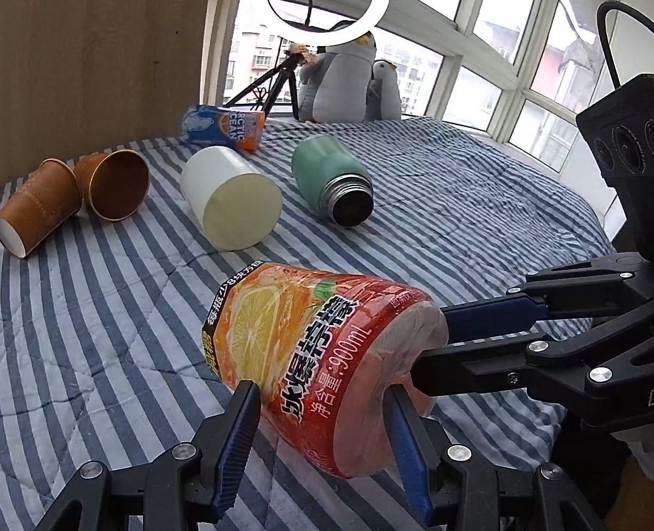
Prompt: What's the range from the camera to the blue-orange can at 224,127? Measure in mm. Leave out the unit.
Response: 451

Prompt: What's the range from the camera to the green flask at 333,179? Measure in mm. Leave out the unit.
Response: 324

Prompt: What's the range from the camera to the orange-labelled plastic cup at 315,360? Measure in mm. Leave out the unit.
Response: 106

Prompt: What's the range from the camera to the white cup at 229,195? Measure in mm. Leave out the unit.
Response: 250

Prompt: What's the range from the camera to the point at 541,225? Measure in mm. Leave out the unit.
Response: 589

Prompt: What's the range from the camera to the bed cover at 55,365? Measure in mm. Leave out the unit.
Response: 151

